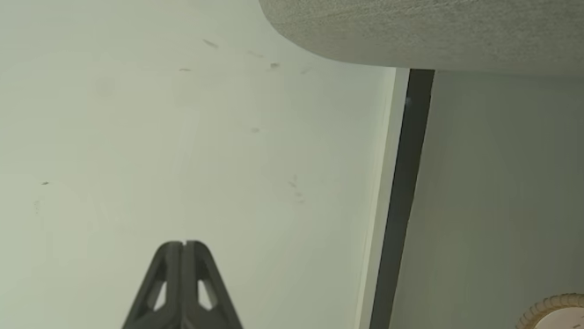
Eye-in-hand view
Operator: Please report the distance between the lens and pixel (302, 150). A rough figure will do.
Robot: 0.70 m
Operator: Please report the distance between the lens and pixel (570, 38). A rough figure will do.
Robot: 0.21 m
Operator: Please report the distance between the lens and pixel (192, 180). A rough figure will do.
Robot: 0.66 m
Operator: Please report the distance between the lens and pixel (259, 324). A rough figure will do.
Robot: 0.77 m
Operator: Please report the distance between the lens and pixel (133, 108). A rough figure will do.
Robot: 0.60 m
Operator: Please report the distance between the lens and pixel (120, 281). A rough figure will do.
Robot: 0.66 m
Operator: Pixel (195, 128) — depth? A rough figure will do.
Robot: 0.64 m
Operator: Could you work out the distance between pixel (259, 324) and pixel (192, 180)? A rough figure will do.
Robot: 0.31 m
